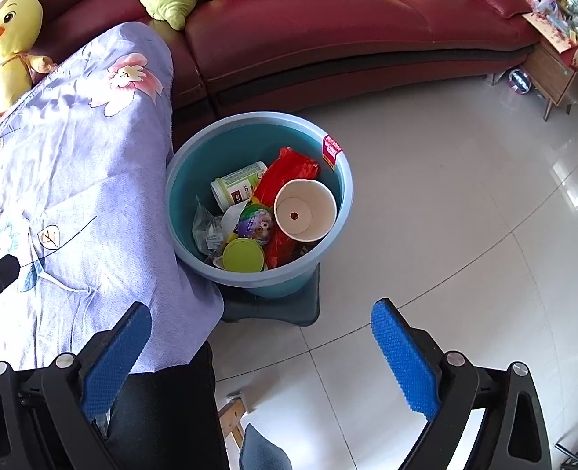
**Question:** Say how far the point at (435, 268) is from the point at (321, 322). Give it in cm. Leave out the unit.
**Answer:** 35.6

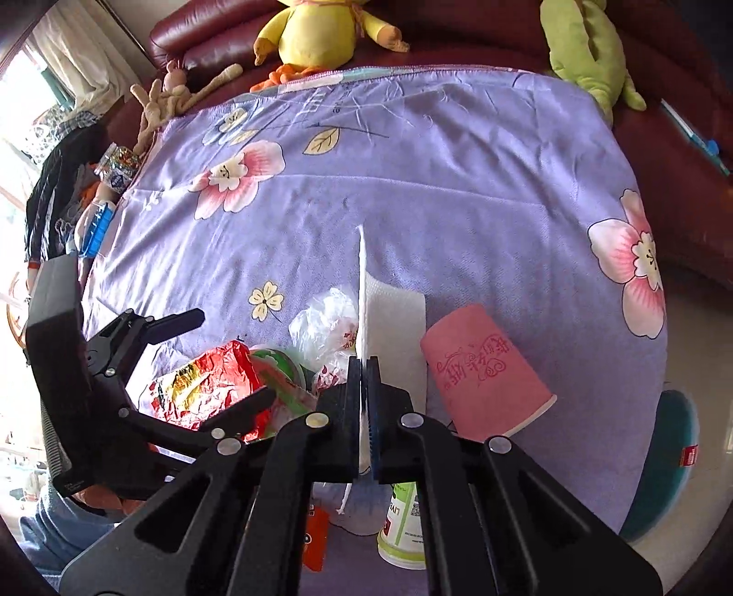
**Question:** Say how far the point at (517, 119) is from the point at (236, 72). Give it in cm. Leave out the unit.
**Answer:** 87.0

